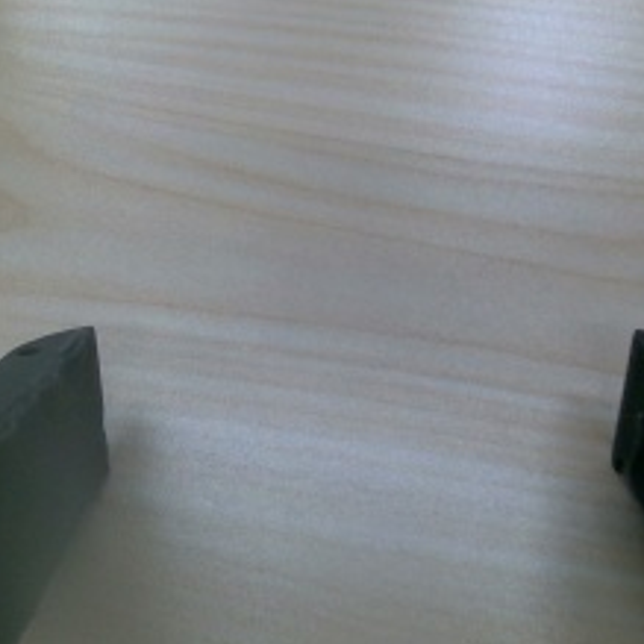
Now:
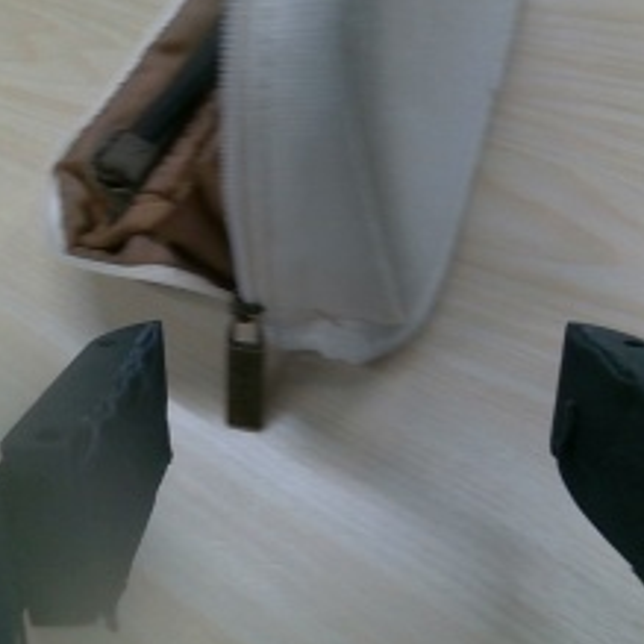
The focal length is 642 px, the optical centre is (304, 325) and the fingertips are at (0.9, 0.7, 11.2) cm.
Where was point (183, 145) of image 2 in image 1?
out of view
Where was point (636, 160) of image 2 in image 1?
[75, 77]
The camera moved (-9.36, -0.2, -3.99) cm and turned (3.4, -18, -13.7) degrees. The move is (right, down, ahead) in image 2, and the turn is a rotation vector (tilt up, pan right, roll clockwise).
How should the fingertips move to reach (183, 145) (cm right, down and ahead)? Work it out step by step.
Match in image 1: out of view, so can't triangulate
Estimated depth ≈ 16.5 cm
Right of the camera = (x − centre x) × depth / focal length = (183 − 304) × 16.5 / 642 = -3.1 cm
Down from the camera = (y − centre y) × depth / focal length = (145 − 325) × 16.5 / 642 = -4.6 cm
From the fingertips = (right, down, depth) − fingertips = (-3.1, -4.6, 16.5) − (0.9, 0.7, 11.2) = (-4.0, -5.3, 5.3) cm
If I closed now, would that point be between the fingertips? no
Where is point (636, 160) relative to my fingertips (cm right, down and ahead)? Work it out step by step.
Match in image 1: (75, 77)
Lens distortion: small
Without the rotation = (75, 77) rotated by (-3.4, 18, 13.7) degrees = (342, 109)
Parallax in x = 342 − 636 = -294 px
Pixels from centre = 342 − 304 = 38 px
Depth = (focal length × move right − pixels from centre × move ahead) / parallax = (642 × (-9.36) − 38 × (-3.99)) / (-294) = (-6009.12 − (-151.62)) / (-294) = -5857.5 / (-294) = 19.9 cm
Right of the camera = (x − centre x) × depth / focal length = (636 − 304) × 19.9 / 642 = 10.3 cm
Down from the camera = (y − centre y) × depth / focal length = (160 − 325) × 19.9 / 642 = -5.1 cm
From the fingertips = (right, down, depth) − fingertips = (10.3, -5.1, 19.9) − (0.9, 0.7, 11.2) = (9.4, -5.8, 8.7) cm
If I closed now, would that point be between the fingertips? no
